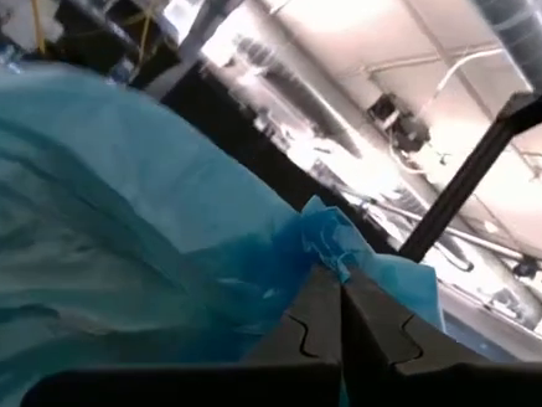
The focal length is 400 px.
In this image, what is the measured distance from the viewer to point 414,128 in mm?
3699

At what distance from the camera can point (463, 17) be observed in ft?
8.10

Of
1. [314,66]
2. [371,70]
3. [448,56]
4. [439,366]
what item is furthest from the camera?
[314,66]

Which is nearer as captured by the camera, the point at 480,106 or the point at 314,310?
the point at 314,310

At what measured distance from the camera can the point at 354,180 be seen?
14.241 feet

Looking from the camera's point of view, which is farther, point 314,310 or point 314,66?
point 314,66

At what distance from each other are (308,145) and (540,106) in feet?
12.72

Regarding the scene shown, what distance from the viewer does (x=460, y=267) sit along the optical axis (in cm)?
412.4

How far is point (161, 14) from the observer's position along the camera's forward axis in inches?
144.08

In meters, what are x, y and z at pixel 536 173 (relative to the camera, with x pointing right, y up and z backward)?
(2.130, 0.245, -3.058)

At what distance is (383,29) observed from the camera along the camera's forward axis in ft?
10.24

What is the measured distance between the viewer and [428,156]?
3.84 metres

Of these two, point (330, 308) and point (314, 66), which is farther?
point (314, 66)

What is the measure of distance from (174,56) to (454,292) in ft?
11.81

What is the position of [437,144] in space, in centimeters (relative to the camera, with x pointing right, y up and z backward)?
(159.4, 56.4, -374.5)

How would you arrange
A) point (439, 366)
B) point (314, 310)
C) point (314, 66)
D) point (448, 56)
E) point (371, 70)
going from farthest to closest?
1. point (314, 66)
2. point (371, 70)
3. point (448, 56)
4. point (314, 310)
5. point (439, 366)

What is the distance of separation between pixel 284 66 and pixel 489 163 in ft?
12.57

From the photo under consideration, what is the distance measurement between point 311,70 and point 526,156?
7.425ft

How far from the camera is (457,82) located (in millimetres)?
2966

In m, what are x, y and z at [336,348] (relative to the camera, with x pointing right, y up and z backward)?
(0.010, -0.023, -0.061)

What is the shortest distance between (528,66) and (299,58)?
8.934ft

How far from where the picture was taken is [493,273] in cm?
404.7

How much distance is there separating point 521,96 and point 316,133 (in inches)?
149.88
